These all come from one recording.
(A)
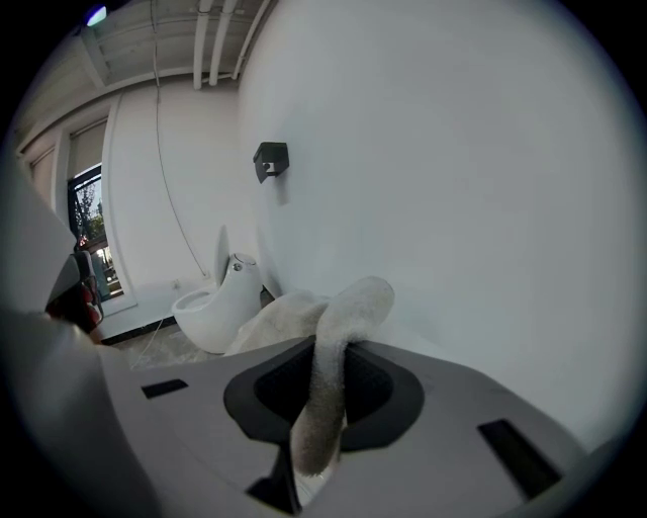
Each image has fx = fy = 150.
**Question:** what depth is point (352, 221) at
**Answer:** 432 millimetres

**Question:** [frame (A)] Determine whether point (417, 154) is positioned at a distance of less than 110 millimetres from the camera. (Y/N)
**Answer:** N

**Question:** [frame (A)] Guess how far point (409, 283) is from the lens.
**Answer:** 339 millimetres

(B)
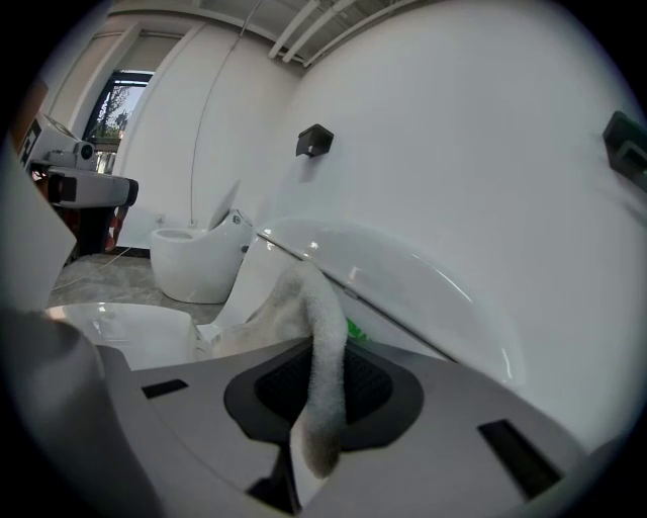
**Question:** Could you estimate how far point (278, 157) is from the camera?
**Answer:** 1210 millimetres

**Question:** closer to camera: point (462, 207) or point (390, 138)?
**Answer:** point (462, 207)

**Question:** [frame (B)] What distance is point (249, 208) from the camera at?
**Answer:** 1643 millimetres

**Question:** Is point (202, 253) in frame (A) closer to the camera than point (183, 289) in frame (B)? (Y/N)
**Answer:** N

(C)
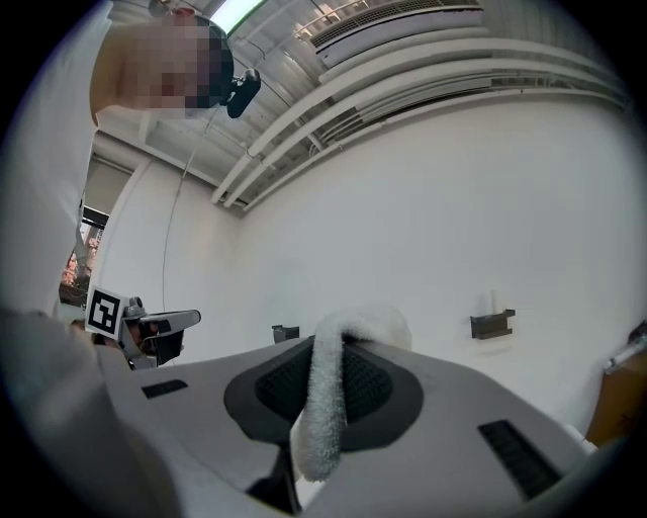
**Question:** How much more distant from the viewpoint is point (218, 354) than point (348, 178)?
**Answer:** 293 millimetres

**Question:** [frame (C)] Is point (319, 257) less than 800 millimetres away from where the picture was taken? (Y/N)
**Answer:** N

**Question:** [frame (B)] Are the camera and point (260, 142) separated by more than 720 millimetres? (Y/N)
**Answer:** Y

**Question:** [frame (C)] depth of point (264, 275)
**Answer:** 1469 millimetres

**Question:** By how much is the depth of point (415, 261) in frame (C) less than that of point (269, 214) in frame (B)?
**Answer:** 444 millimetres

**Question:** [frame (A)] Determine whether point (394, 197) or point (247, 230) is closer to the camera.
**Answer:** point (394, 197)

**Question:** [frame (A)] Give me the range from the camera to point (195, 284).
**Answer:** 1414 millimetres

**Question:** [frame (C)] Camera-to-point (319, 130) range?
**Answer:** 1293 millimetres

